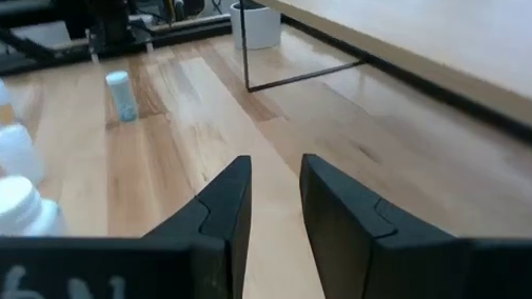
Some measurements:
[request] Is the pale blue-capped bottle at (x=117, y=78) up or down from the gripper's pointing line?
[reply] down
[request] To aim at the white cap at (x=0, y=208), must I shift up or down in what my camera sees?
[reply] down
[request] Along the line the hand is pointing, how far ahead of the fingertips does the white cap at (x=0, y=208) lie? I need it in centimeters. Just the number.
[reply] 6.9
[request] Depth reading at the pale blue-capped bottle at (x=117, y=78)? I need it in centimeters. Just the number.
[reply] 42.0
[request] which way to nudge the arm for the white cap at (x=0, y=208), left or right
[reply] left
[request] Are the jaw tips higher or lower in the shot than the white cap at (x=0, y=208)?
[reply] higher
